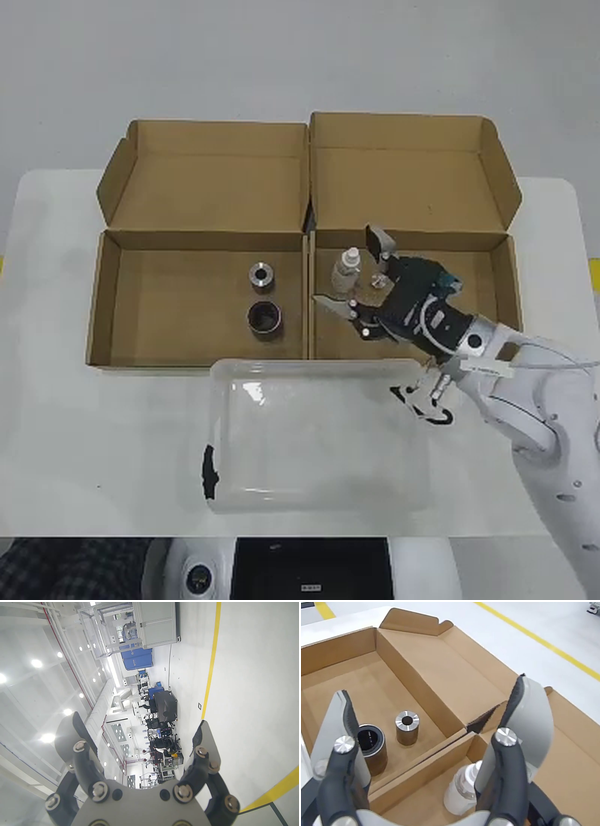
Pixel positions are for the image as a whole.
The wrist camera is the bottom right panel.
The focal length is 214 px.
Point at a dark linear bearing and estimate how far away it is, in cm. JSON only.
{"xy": [372, 748], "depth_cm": 28.8}
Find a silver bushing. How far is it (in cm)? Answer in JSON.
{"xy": [407, 727], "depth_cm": 33.7}
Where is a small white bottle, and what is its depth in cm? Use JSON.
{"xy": [462, 791], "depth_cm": 24.2}
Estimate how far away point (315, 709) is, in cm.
40.2
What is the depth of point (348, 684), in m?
0.449
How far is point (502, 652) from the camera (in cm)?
159.6
